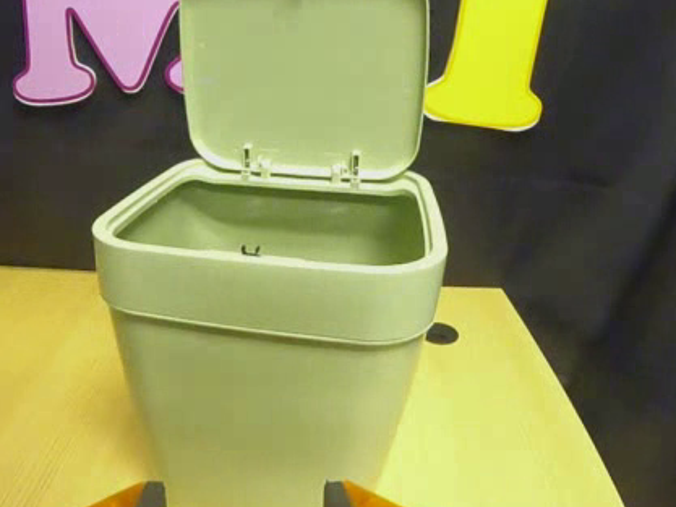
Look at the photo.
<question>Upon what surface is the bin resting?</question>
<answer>On a wooden table.</answer>
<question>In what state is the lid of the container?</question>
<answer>The lid is open and raised upright.</answer>
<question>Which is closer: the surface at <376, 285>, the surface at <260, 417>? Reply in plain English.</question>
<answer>Between the surface at <376, 285> and the surface at <260, 417>, the one that comes first in depth is the surface at <376, 285>.</answer>
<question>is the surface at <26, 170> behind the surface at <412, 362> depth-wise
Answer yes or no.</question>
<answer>Yes</answer>
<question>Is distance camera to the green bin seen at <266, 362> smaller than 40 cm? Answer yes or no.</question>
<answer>Yes</answer>
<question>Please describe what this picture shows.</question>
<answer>A pale green bin with its hinged lid raised stands on a light wooden table, in front of a dark backdrop bearing large pink and yellow letters, with the tips of a gripper visible at the bottom edge.</answer>
